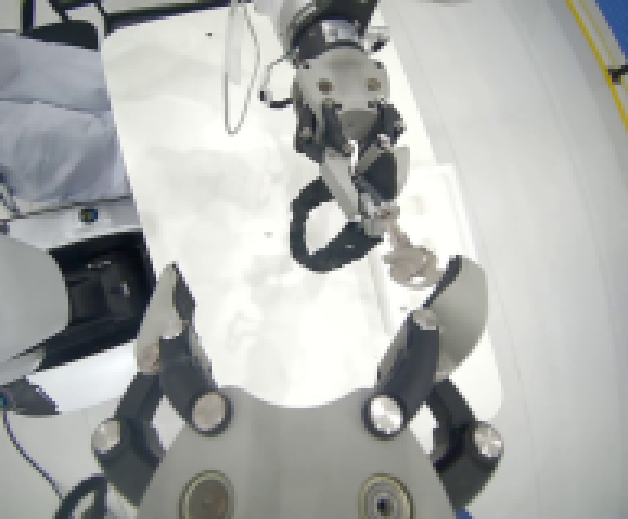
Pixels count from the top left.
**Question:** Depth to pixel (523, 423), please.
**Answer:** Roughly 1.148 meters from the viewpoint.

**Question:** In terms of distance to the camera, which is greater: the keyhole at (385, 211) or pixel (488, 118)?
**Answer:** Pixel (488, 118) is further.

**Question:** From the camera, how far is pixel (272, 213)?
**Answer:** Roughly 0.442 meters.

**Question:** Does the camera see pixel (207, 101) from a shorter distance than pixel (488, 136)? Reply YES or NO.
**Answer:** YES

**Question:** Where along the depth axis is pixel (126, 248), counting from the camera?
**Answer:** Looks like 0.711 meters.

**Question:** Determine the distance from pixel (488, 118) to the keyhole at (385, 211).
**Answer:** Best guess: 1.641 meters.

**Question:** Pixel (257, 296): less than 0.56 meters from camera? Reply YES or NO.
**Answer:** YES

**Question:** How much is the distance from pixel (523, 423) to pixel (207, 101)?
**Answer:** I get 1.995 meters.

